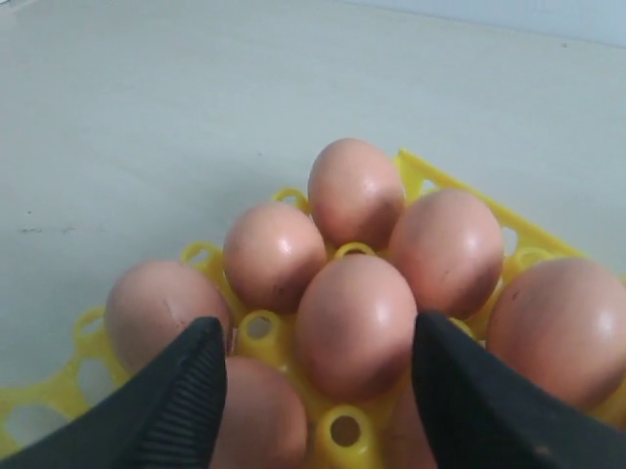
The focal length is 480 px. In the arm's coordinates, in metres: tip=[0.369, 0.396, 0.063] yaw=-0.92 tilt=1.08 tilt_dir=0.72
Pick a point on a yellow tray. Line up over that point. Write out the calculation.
Yellow tray: at (60, 393)
Where the gripper would land: (331, 413)
Gap right in the image ≈ -0.112 m
Gap up in the image ≈ 0.021 m
Image right, in the arm's axes = (cos(yaw), sin(yaw)) = (cos(-0.92), sin(-0.92)) = (0.606, -0.796)
Image up, in the arm's axes = (-sin(yaw), cos(yaw)) = (0.796, 0.606)
Move = gap right × image right + gap up × image up = -0.112 × (0.606, -0.796) + 0.021 × (0.796, 0.606) = (-0.051, 0.102) m
Goal = tip + move = (0.369, 0.396) + (-0.051, 0.102) = (0.318, 0.498) m
Distance to move = √((-0.051)² + 0.102²) = 0.114 m
Already lined up (within 0.02 m)? 0.114 ≥ 0.02, so no
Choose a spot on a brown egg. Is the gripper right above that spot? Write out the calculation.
Brown egg: at (446, 244)
Where the gripper would land: (331, 413)
Gap right in the image ≈ 0.043 m
Gap up in the image ≈ 0.048 m
Image right, in the arm's axes = (cos(yaw), sin(yaw)) = (cos(-0.92), sin(-0.92)) = (0.606, -0.796)
Image up, in the arm's axes = (-sin(yaw), cos(yaw)) = (0.796, 0.606)
Move = gap right × image right + gap up × image up = 0.043 × (0.606, -0.796) + 0.048 × (0.796, 0.606) = (0.064, -0.005) m
Goal = tip + move = (0.369, 0.396) + (0.064, -0.005) = (0.433, 0.391) m
Distance to move = √(0.064² + (-0.005)²) = 0.064 m
Lined up (within 0.02 m)? 0.064 ≥ 0.02, so no
